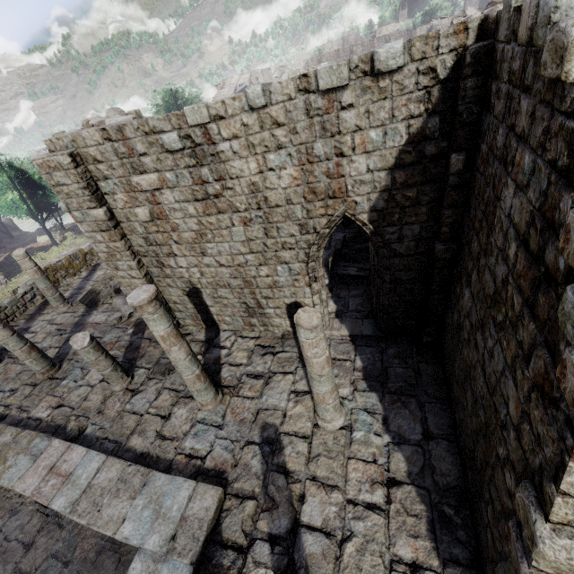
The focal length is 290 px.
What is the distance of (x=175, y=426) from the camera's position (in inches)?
307

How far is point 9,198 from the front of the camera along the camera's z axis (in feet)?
85.7

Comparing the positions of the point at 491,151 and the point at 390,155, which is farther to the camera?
the point at 390,155

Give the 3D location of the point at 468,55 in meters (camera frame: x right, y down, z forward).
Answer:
(2.76, -3.52, 4.36)

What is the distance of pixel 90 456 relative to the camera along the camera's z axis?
7219mm

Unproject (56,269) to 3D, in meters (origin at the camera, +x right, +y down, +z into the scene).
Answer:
(-13.09, -0.99, 16.33)

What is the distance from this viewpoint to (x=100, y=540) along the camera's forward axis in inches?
246

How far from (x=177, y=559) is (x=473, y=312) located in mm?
6833

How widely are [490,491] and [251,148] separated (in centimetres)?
739

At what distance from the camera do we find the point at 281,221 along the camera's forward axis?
288 inches

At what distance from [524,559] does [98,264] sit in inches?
845

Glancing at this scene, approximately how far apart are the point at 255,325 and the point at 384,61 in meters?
7.82

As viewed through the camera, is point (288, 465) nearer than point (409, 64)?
No

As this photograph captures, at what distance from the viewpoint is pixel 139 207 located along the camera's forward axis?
806 centimetres

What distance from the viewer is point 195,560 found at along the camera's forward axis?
518cm

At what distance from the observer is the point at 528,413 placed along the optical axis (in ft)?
9.42

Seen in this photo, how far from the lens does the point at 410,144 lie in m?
5.52

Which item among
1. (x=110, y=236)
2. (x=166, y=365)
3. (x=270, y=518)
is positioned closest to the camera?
(x=270, y=518)

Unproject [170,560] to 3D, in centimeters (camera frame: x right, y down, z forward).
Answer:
(-212, 498, 523)

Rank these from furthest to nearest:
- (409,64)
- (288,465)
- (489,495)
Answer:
(288,465), (409,64), (489,495)

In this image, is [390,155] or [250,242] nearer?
[390,155]

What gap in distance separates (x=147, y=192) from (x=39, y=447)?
24.5ft

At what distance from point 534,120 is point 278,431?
7.21 m
